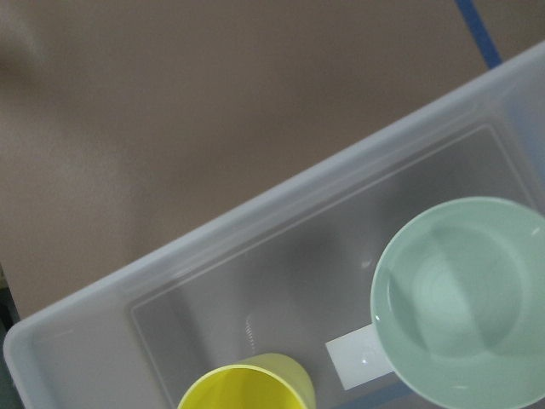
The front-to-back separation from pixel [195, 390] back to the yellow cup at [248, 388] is 5 cm.
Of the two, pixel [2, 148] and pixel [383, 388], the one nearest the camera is pixel [383, 388].
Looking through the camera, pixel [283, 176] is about 29 cm away.
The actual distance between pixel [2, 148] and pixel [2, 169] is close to 2 cm.
